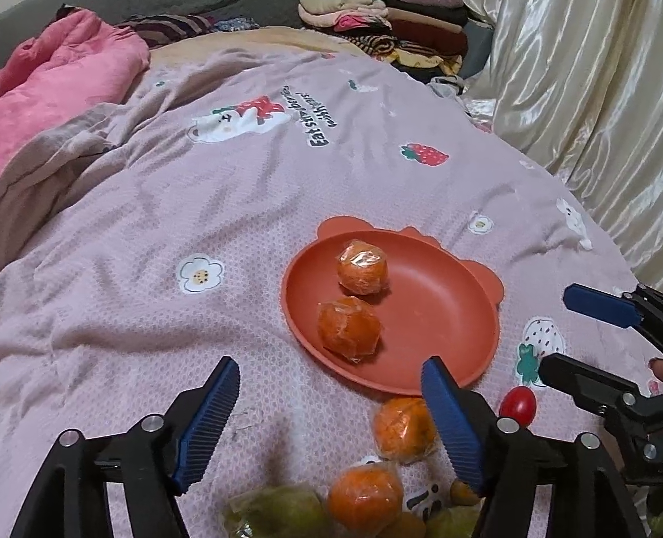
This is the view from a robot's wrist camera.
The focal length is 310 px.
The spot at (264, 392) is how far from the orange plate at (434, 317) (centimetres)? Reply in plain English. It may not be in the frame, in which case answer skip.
The 3D distance between the orange plate at (434, 317) and the spot at (264, 392) comes to 13.7 centimeters.

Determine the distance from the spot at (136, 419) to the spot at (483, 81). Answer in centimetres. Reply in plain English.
distance from the spot at (136, 419) to the spot at (483, 81) is roughly 185.0 centimeters

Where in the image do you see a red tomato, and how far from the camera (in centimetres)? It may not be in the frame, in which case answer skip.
(520, 403), 17.6 centimeters

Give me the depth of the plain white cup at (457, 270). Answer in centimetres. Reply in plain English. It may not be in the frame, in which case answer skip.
skip

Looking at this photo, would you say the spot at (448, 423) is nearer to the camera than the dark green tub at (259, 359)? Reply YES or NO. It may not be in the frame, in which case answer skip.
skip

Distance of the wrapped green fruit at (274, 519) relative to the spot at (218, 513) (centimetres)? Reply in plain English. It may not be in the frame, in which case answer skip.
The straight-line distance between the spot at (218, 513) and the wrapped green fruit at (274, 519) is 4.0 centimeters.

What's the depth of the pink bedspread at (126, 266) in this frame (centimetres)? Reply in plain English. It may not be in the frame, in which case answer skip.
Relative to the camera, the pink bedspread at (126, 266) sits at a depth of 20.0 centimeters.

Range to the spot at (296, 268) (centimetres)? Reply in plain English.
Measured from the camera, the spot at (296, 268) is 22.4 centimeters away.

